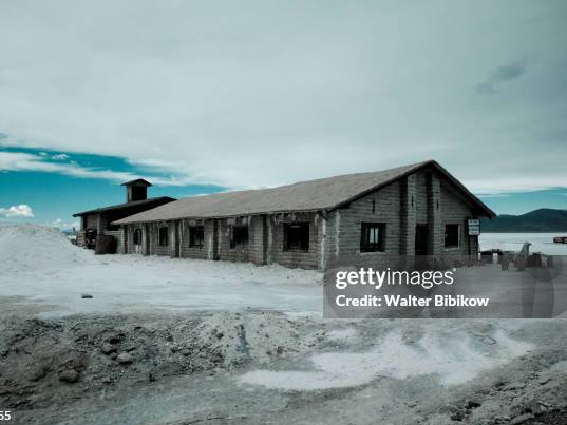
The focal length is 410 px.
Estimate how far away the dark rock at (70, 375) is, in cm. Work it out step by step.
Edges: (58, 376), (80, 376)
Physical span ≈ 33.1 cm
Span in the image = 80 - 58 = 22 px
Depth = focal length × physical span / span in the image = 410 × 33.1 / 22 = 616.9 cm
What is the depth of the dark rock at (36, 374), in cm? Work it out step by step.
Edges: (28, 377), (47, 370)
Physical span ≈ 32.4 cm
Span in the image = √((47 - 28)² + (377 - 370)²) = 20 px
Depth = focal length × physical span / span in the image = 410 × 32.4 / 20 = 664.2 cm
